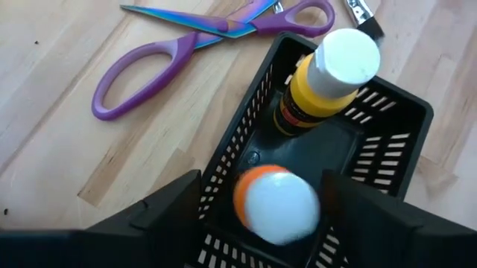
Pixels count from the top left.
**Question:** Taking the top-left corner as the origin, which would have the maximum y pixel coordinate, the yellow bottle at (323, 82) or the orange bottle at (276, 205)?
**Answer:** The orange bottle.

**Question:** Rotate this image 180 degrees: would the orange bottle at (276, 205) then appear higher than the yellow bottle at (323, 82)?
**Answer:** Yes.

